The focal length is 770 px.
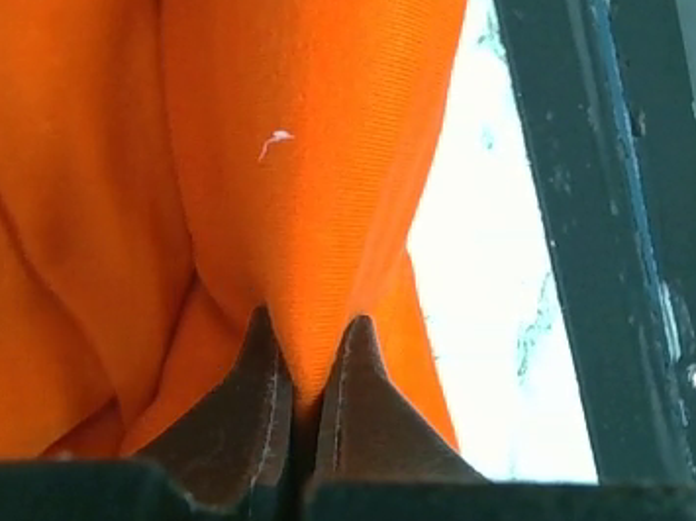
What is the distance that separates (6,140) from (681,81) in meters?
0.289

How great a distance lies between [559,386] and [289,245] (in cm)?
18.9

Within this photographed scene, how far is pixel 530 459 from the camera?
261mm

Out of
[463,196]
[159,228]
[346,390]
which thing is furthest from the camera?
[463,196]

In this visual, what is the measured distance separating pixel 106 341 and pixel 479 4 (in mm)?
161

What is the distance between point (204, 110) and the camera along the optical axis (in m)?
0.130

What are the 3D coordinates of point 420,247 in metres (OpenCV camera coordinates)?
(0.021, -0.004, 0.225)

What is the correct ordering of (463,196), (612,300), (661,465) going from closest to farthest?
(463,196), (612,300), (661,465)

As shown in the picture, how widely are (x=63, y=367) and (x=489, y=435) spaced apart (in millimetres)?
144

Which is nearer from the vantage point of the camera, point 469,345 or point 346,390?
point 346,390

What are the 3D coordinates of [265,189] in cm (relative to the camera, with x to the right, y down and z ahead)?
(-1.2, -1.1, 11.2)

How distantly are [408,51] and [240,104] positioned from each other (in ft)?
0.088

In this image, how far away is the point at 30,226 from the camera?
0.141m

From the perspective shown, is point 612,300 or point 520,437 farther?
point 612,300

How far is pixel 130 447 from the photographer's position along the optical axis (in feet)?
0.514

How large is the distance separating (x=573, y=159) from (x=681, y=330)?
0.102 metres

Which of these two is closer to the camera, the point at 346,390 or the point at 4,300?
the point at 346,390

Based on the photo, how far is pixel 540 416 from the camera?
26.4 centimetres

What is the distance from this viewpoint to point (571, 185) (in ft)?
0.915

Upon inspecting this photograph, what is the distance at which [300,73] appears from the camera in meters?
0.108

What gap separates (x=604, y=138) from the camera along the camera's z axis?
0.964ft

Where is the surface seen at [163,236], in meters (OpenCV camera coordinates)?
(-0.038, -0.005, 0.159)

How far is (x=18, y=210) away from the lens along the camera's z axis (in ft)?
0.458
